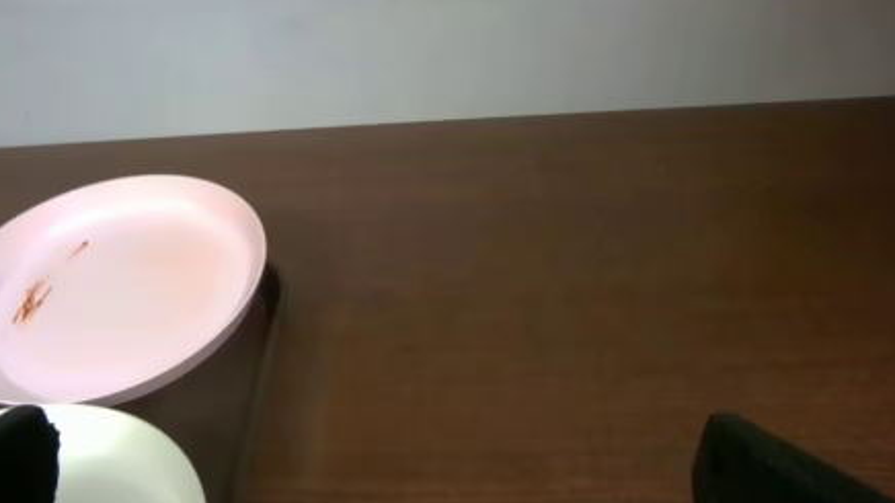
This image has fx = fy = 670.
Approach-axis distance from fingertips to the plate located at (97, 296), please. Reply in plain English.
Counting only the direction the gripper points, the plate located at (97, 296) is ahead of the jaw tips by 0.265 m.

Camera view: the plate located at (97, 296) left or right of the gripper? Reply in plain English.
The side of the gripper that the plate located at (97, 296) is on is the left.

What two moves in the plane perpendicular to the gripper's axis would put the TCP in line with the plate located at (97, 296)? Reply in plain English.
The alignment correction needed for the plate located at (97, 296) in the gripper's frame is 0.166 m left and 0.148 m down.

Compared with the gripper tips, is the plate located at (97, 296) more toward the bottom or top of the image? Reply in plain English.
The plate located at (97, 296) is closer to the top edge than the gripper tips.

